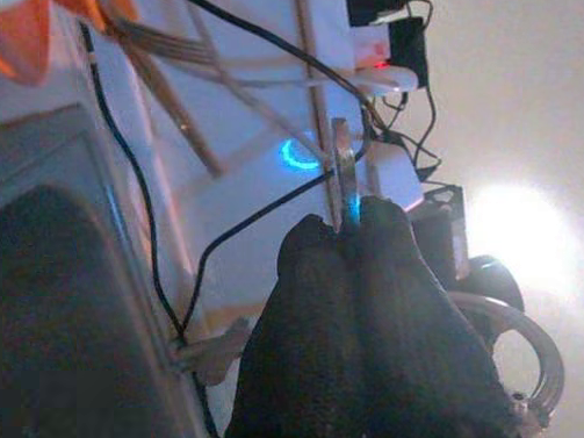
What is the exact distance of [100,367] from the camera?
0.39m

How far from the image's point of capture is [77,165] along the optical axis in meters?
0.31

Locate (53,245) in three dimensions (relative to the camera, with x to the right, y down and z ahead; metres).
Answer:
(-0.162, 0.018, 0.323)

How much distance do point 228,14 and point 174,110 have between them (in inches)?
6.40

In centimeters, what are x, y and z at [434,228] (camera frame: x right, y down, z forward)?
(20.2, 1.3, 66.5)

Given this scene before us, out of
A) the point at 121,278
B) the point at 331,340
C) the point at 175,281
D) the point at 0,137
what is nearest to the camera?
the point at 331,340

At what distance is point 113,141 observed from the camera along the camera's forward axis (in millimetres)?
407

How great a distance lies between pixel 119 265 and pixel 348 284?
0.32 metres

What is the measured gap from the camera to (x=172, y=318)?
0.48 metres

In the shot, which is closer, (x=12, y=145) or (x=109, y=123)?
(x=12, y=145)

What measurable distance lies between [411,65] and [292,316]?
467 mm

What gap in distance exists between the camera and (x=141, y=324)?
396 millimetres

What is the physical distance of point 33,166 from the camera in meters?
0.25

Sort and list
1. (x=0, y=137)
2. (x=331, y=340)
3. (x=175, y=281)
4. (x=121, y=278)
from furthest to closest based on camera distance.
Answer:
(x=175, y=281)
(x=121, y=278)
(x=0, y=137)
(x=331, y=340)

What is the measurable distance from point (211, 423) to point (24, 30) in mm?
454

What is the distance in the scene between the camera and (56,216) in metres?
0.31

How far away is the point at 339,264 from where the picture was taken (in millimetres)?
82

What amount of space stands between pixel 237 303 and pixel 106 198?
0.669ft

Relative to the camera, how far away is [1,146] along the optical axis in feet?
0.71

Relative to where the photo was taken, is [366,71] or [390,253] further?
[366,71]

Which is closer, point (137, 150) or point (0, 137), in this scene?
point (0, 137)

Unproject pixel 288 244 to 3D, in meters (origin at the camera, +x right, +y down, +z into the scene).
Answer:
(-0.001, 0.005, 0.089)
